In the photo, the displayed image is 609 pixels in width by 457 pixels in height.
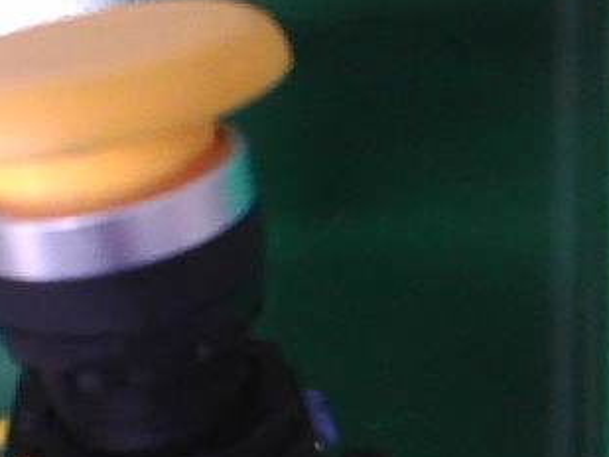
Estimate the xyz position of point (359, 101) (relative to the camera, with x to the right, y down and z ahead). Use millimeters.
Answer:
(9, -20, 159)

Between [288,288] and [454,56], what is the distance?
0.045 metres

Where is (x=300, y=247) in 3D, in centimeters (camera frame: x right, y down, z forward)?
(-0.1, 0.3, 16.2)

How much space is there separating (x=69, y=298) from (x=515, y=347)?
0.102 meters

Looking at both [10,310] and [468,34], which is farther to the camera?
[468,34]

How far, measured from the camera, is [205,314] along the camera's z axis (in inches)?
3.43

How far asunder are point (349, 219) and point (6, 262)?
8.5cm

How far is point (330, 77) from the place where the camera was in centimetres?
15.8

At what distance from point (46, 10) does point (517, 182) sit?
80mm

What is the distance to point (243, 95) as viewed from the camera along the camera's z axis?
0.295 ft

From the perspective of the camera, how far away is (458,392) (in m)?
0.168

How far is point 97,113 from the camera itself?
8.0 centimetres

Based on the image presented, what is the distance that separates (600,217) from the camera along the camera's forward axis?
0.554 feet

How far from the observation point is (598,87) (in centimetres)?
16.4

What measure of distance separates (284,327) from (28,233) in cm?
8.6

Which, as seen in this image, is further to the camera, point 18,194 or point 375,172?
point 375,172

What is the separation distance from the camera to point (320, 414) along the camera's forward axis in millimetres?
110

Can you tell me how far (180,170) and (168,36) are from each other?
0.043 feet

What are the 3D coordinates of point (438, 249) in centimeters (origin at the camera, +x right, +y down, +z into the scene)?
(2.2, 0.3, 16.4)

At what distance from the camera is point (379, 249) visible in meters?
0.163
